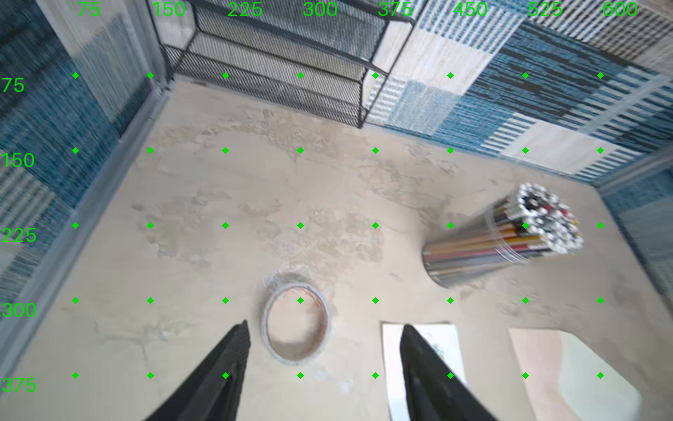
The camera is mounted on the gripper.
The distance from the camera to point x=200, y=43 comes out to 43.4 centimeters.
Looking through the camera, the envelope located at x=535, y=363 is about 38.0 centimeters away.
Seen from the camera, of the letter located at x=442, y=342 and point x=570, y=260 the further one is point x=570, y=260.
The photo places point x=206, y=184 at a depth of 38.4 centimeters.
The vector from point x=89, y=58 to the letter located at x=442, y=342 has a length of 65.7 centimeters.
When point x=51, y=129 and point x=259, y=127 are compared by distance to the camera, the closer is point x=51, y=129.
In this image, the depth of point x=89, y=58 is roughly 34.2 centimeters.
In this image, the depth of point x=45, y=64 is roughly 28.5 centimeters.
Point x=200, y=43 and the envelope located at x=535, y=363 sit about 77.1 centimeters from each other.
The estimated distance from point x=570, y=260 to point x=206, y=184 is 75.8 centimeters.
